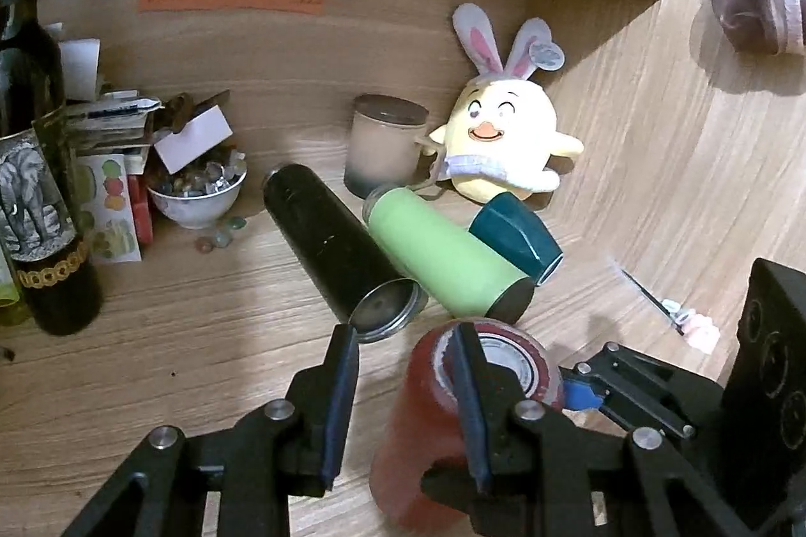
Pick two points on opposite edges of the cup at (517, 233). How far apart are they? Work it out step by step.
Physical size ≈ 9.6 cm
Endpoints: (482, 206), (557, 265)
Size in pixels = √((557 − 482)² + (265 − 206)²) = 95 px
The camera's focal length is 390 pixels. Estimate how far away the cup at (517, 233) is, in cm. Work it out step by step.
Depth = focal length × physical size ÷ size in pixels = 390 × 9.6 ÷ 95 = 39.4 cm
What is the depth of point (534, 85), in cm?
48.0
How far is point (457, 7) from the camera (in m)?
0.469
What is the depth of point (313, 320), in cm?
30.1
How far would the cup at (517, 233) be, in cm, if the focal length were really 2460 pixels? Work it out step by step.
Depth = focal length × physical size ÷ size in pixels = 2460 × 9.6 ÷ 95 = 248.6 cm
